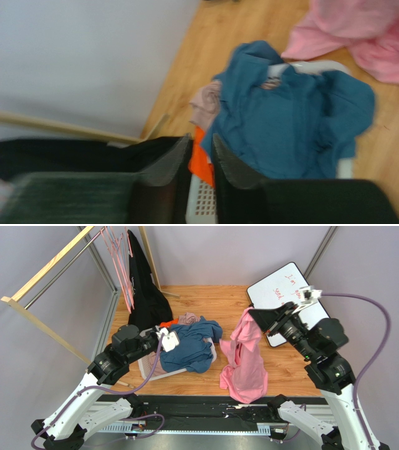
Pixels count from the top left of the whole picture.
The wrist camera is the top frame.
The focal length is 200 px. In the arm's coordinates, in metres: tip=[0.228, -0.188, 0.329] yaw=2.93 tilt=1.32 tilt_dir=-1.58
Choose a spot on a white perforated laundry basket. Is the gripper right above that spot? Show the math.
White perforated laundry basket: pixel (201, 205)
Spot straight below the gripper: (300, 171)
Gap right in the image ≈ -0.191 m
Gap up in the image ≈ -0.060 m
Image right, in the arm's axes = (cos(yaw), sin(yaw)) = (cos(2.93), sin(2.93)) = (-0.978, 0.210)
Image up, in the arm's axes = (-sin(yaw), cos(yaw)) = (-0.210, -0.978)
Move = gap right * image right + gap up * image up = -0.191 * (-0.978, 0.210) + (-0.060) * (-0.210, -0.978) = (0.199, 0.019) m
New position = tip + move = (0.228, -0.188) + (0.199, 0.019) = (0.427, -0.169) m
Length of the move = sqrt(0.199^2 + 0.019^2) = 0.200 m
Lined up (within 0.02 m)? 0.200 >= 0.02, so no
